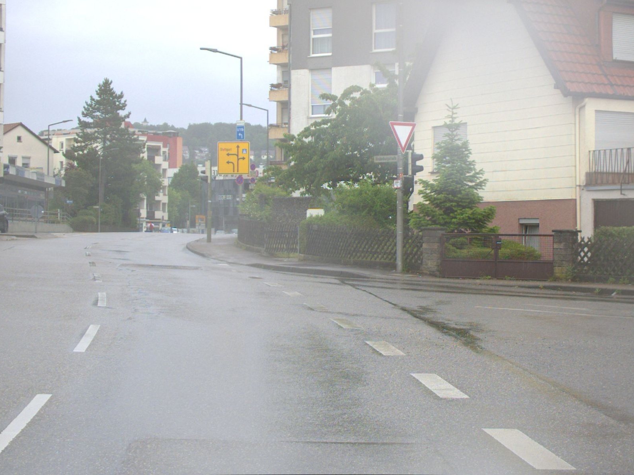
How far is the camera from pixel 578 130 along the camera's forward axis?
108 feet

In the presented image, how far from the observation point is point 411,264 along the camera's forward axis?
31.6 m

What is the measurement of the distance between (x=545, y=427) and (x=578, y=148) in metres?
23.7

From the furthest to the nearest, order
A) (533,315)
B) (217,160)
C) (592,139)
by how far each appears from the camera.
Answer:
(217,160), (592,139), (533,315)

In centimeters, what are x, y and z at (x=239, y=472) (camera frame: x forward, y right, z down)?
(799, -46, 137)

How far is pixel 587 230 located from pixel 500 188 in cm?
710

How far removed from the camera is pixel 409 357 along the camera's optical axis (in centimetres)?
1400

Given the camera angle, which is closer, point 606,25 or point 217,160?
point 606,25

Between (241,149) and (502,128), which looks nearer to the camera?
(502,128)

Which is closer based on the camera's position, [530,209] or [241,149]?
[530,209]

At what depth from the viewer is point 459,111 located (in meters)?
37.5

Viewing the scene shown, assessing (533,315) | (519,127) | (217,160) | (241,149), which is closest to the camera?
(533,315)

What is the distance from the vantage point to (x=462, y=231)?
3191 cm

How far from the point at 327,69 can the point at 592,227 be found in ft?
110

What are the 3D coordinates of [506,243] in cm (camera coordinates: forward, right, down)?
(3002, 419, 14)

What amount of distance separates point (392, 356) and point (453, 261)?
17.3 metres

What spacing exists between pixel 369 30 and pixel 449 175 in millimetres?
26722

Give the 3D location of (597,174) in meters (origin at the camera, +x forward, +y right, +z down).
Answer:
(32.51, 6.72, -1.50)

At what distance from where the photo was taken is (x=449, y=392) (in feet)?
37.8

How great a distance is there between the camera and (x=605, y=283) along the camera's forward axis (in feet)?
91.9

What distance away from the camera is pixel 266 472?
796 cm

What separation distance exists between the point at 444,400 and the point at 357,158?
31.7 meters

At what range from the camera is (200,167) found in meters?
62.3
